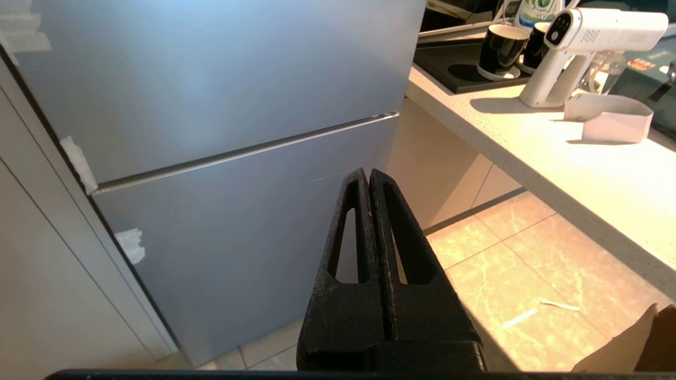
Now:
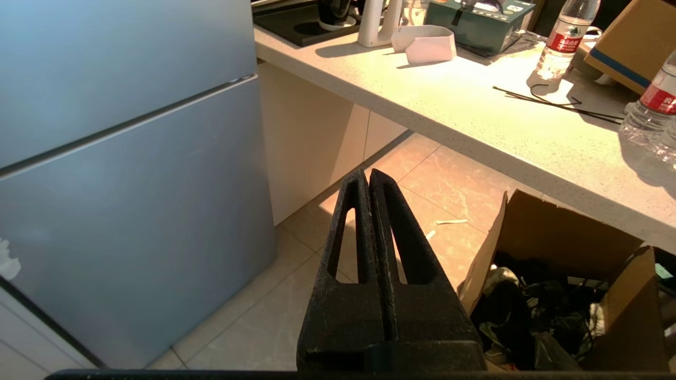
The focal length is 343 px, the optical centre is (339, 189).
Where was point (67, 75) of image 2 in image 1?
[229, 94]
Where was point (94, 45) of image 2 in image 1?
[260, 69]
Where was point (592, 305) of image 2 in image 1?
out of view
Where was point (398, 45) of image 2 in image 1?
[571, 112]
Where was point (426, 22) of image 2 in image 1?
[614, 90]
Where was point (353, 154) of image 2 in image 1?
[462, 201]
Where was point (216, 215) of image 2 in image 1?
[316, 239]
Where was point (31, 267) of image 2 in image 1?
[152, 256]
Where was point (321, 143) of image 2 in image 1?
[434, 185]
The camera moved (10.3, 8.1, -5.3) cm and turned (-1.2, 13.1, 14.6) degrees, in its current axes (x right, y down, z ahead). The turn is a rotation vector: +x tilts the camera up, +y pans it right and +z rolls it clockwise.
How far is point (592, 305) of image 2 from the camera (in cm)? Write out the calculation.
In image 1: out of view, so can't triangulate
Estimated depth ≈ 106.5 cm
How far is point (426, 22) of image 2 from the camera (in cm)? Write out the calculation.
In image 1: (614, 90)
Lens distortion: small
Corrected for the turn = (614, 90) rotated by (1.2, -13.1, -14.6) degrees = (477, 46)
Parallax in x = 477 − 426 = 51 px
Pixels from centre = 477 − 339 = 138 px
Depth = (focal length × move right − pixels from centre × move ahead) / parallax = (343 × 10.3 − 138 × (-5.3)) / 51 = (3532.9 − (-731.4)) / 51 = 4264.3 / 51 = 83.6 cm
